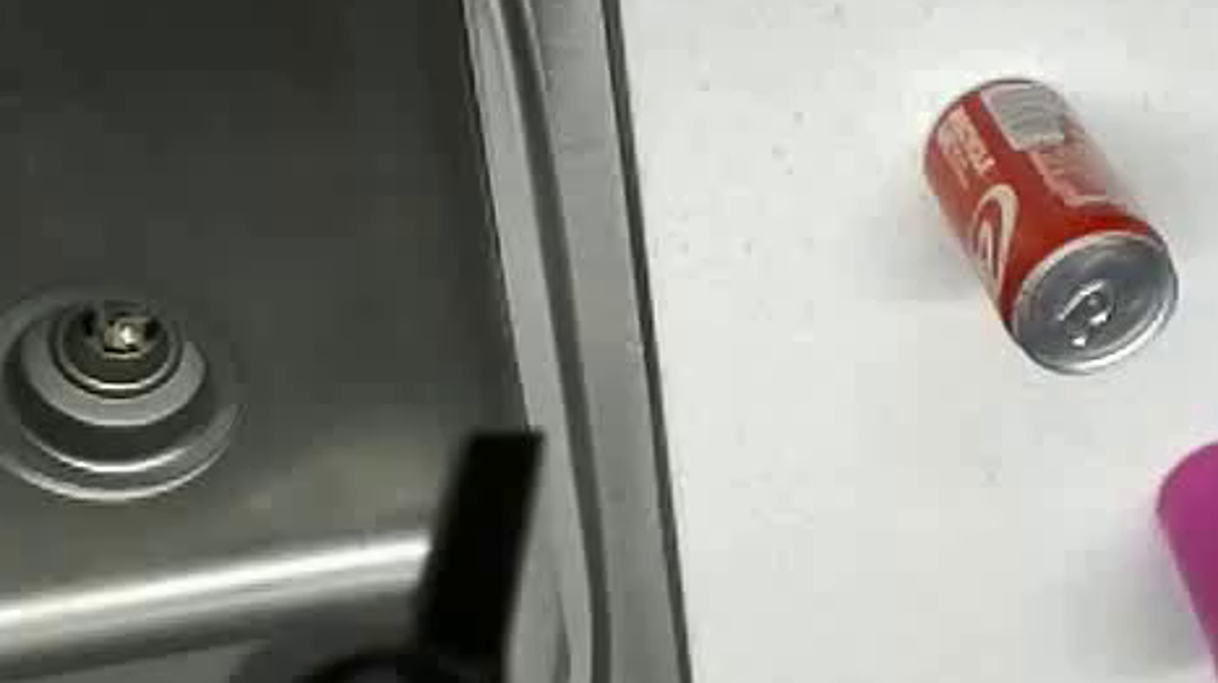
Operator: Wider than 3.4 inches? I mean the can located at column 1065, row 251. (yes/no)
Robot: No
